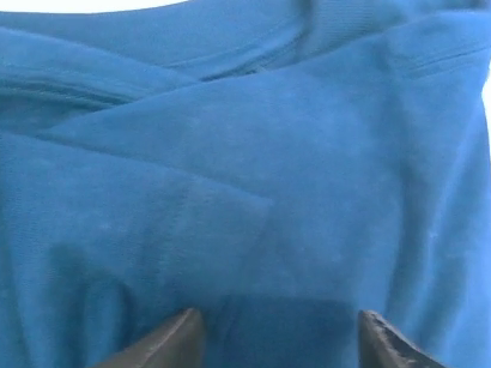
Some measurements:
Along the approach vector, what's the offset from the TCP to the navy cloth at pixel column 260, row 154? No need to be exact. Answer: Approximately 4cm.
Gripper aimed at the navy cloth, within 4.7cm? True or false? Answer: True.
